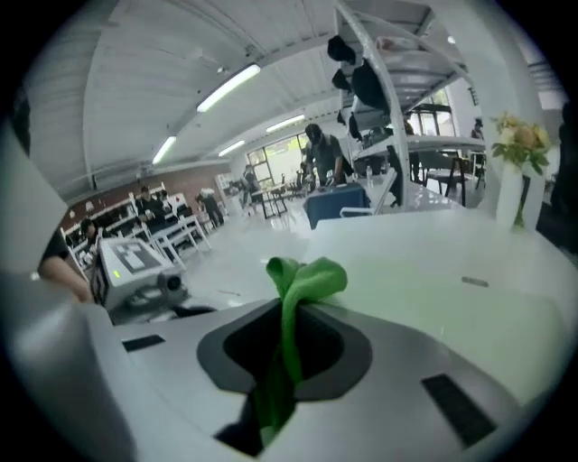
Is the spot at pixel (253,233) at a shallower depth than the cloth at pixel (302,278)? no
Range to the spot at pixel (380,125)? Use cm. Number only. 135.6
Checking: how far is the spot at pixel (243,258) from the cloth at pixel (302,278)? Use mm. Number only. 2257
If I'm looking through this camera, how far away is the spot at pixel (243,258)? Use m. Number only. 2.179
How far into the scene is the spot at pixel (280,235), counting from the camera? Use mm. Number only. 2567
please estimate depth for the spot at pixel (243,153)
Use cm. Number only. 461.5
